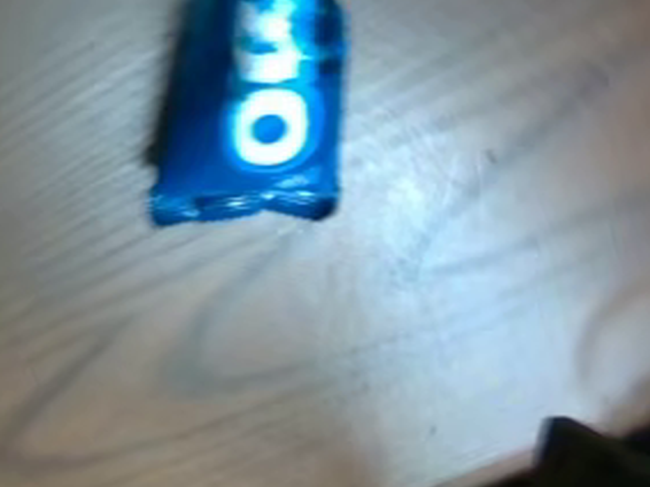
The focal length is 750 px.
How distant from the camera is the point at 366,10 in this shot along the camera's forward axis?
0.735 feet

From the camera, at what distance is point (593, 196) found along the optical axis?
11.40 inches

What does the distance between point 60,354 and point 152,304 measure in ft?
0.14

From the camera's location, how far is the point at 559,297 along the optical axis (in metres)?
0.32

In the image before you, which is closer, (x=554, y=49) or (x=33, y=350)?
(x=554, y=49)

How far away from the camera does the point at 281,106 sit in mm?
196

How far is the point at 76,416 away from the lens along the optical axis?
11.97 inches

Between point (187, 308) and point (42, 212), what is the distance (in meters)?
0.07

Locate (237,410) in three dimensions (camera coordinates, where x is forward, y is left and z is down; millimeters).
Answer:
(322, 38, 72)

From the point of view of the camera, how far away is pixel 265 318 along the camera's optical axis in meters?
0.29

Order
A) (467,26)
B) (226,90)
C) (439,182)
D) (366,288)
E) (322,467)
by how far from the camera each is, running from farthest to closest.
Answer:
1. (322,467)
2. (366,288)
3. (439,182)
4. (467,26)
5. (226,90)

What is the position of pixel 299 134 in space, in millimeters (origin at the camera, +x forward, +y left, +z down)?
(205, 8, -30)

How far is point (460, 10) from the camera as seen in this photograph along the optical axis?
23.2 centimetres

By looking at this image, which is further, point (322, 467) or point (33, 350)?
point (322, 467)

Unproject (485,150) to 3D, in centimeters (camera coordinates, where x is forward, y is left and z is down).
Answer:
(26.6, -5.2, -3.1)

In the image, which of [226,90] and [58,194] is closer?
[226,90]

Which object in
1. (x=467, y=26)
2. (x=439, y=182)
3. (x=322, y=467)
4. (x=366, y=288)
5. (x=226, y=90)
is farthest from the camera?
(x=322, y=467)

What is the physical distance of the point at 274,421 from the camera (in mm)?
332

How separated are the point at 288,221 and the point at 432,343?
0.301 ft

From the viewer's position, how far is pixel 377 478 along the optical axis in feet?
1.23

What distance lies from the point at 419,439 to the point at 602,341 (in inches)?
3.50

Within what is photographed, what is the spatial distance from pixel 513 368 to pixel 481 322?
0.115 ft

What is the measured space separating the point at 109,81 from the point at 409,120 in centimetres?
9.8
